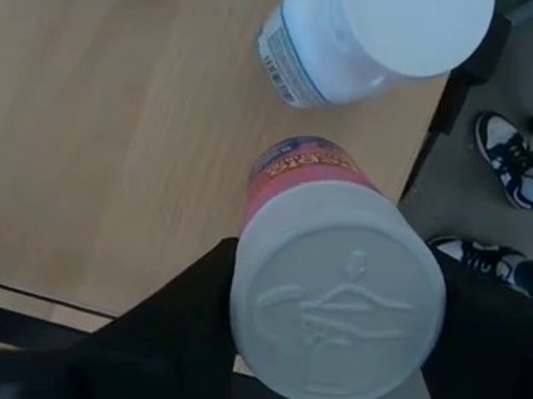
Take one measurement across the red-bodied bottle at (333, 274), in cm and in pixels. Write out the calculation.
True size ≈ 3.8 cm
Endpoints: (235, 258), (444, 293)
Size in the image = sqrt((444 - 235)^2 + (293 - 258)^2) = 212 px
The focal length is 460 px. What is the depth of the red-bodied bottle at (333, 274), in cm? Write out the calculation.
Distance from the camera = focal length * true size / size in the image = 460 * 3.8 / 212 = 8.2 cm
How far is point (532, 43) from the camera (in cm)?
120.7
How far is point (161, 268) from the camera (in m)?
0.188
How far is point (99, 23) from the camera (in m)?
0.171
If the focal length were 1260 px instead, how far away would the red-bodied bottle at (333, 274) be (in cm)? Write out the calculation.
Distance from the camera = focal length * true size / size in the image = 1260 * 3.8 / 212 = 22.6 cm
